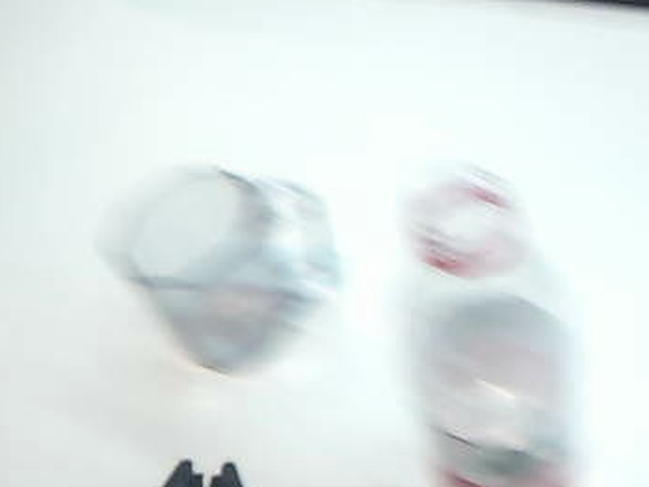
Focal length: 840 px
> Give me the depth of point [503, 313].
about 10.9 in
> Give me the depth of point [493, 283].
about 10.7 in
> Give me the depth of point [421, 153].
about 22.5 in
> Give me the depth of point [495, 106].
about 23.0 in
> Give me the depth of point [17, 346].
about 21.5 in
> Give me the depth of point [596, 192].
about 20.5 in
